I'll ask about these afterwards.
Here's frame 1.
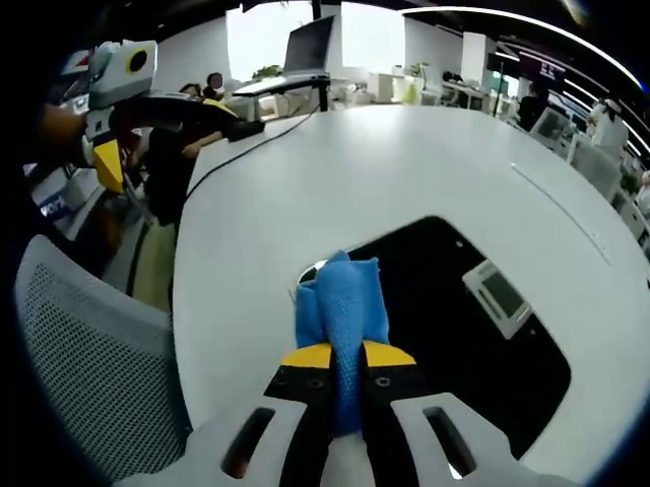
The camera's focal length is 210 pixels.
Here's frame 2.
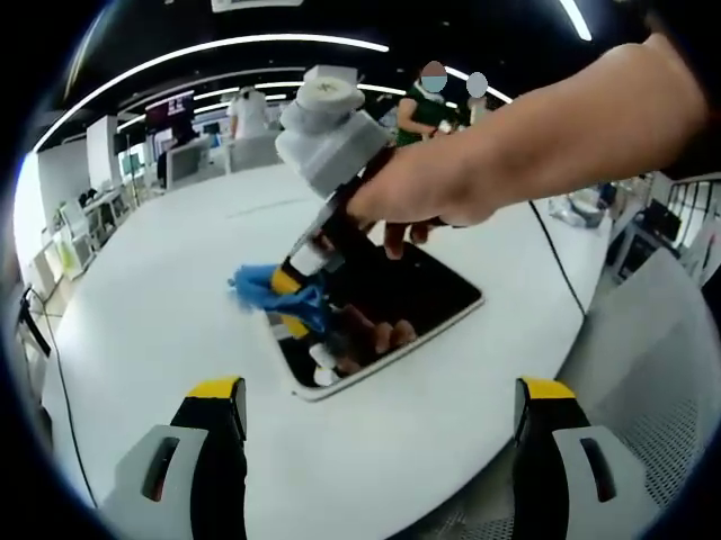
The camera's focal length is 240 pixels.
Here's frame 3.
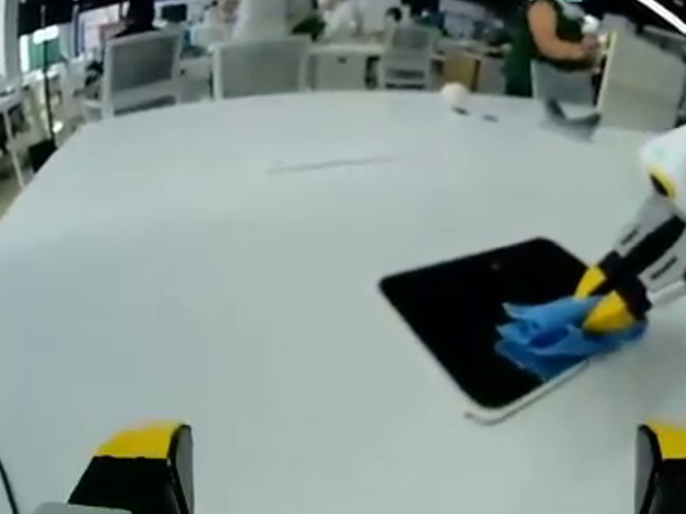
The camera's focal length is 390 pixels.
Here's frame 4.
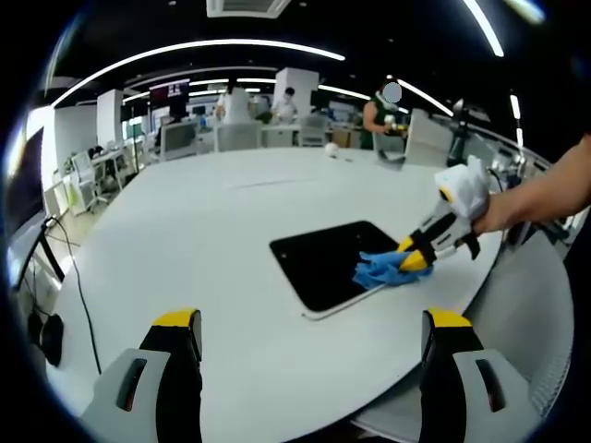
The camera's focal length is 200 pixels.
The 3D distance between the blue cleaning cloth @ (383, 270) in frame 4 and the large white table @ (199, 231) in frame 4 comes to 34.0 cm.
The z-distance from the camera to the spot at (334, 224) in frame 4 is 41.0 cm.
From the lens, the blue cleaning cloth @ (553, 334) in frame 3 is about 26.0 cm away.
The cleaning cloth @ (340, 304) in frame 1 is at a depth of 11.6 cm.
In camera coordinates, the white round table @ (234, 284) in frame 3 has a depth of 34.5 cm.
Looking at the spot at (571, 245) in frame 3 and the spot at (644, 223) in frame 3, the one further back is the spot at (571, 245) in frame 3.
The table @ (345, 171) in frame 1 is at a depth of 27.7 cm.
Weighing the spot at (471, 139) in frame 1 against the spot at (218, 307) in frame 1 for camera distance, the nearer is the spot at (218, 307) in frame 1.
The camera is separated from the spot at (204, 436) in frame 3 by 21.8 cm.
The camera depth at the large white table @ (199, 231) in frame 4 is 34.7 cm.
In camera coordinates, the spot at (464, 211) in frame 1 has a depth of 21.7 cm.
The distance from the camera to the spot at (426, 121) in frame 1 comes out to 46.6 cm.
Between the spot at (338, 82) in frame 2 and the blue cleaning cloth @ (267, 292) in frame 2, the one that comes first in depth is the spot at (338, 82) in frame 2.
